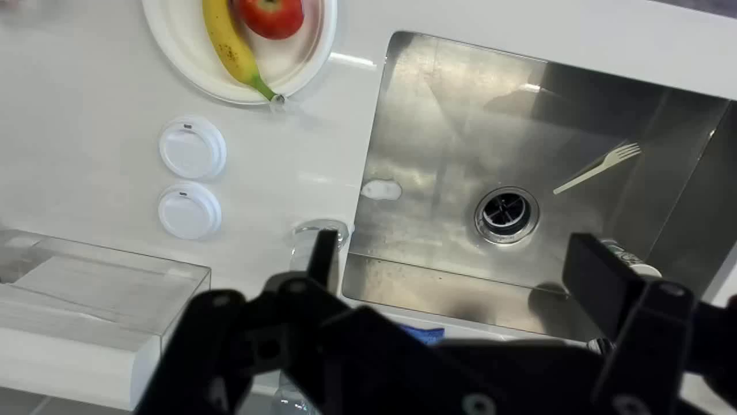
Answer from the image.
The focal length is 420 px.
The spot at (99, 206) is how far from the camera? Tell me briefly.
About 0.624 m.
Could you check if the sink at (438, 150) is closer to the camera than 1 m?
Yes
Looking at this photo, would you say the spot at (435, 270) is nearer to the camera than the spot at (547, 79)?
No
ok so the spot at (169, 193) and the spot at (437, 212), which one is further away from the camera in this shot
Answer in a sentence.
The spot at (437, 212) is more distant.
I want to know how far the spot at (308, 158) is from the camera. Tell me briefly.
Approximately 0.578 m.
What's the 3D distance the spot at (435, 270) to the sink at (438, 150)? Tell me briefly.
Looks like 0.248 m.
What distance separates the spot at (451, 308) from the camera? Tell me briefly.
Maybe 0.739 m.
